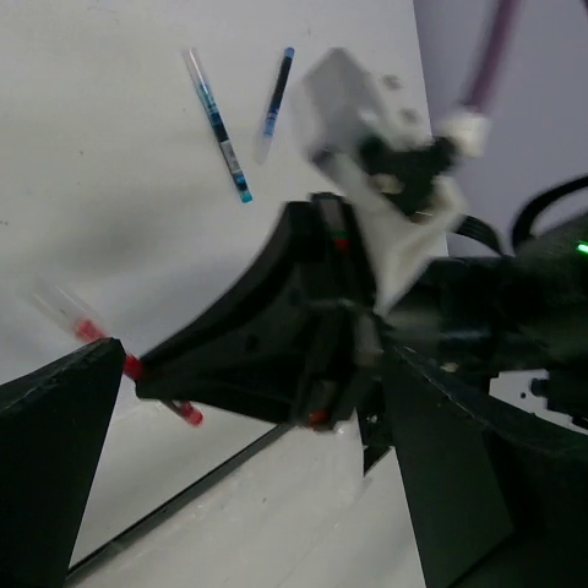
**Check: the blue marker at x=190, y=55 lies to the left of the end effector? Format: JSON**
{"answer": true}

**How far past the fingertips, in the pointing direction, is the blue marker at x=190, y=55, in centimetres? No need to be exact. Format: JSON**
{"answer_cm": 35}

